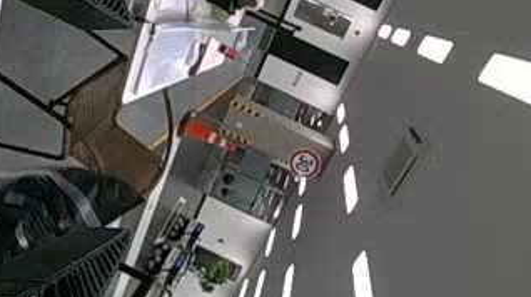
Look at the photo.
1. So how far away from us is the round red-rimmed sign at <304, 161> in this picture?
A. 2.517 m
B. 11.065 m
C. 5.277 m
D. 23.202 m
C. 5.277 m
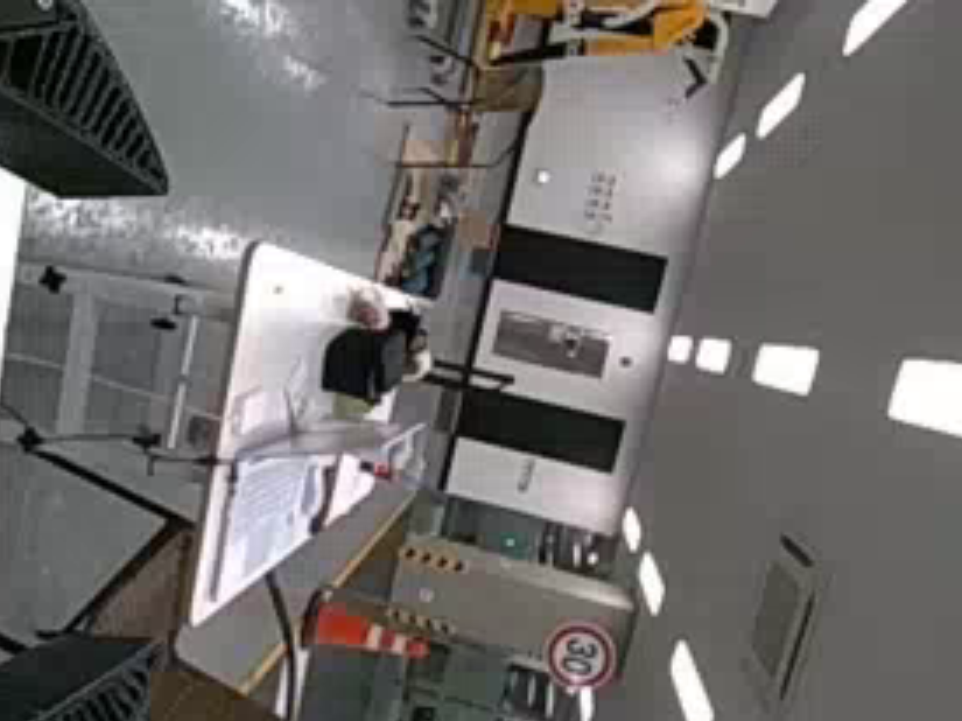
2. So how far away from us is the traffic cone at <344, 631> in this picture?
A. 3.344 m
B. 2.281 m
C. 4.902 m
C. 4.902 m
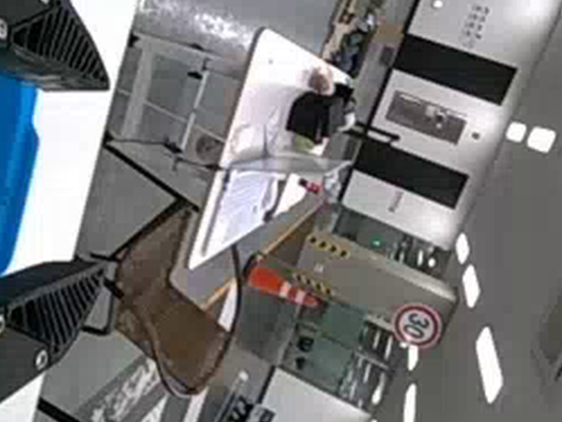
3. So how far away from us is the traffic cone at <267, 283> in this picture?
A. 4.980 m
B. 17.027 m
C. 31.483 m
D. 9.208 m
A. 4.980 m
